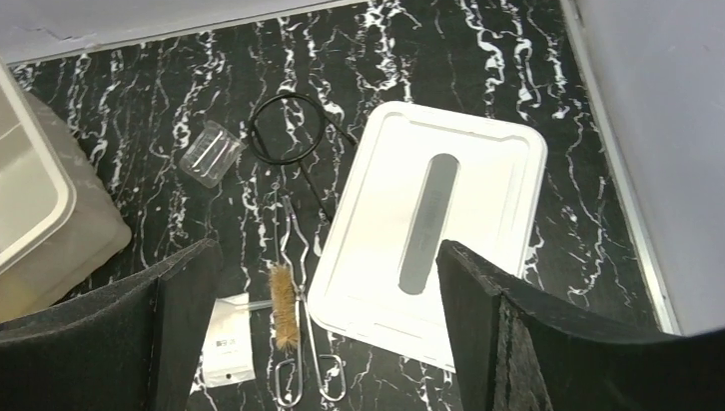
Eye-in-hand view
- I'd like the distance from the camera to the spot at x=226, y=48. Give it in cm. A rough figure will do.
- 64 centimetres
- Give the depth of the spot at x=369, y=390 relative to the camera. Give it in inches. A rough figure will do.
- 18 inches
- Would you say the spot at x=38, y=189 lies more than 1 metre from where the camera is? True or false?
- false
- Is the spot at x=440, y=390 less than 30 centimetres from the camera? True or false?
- false
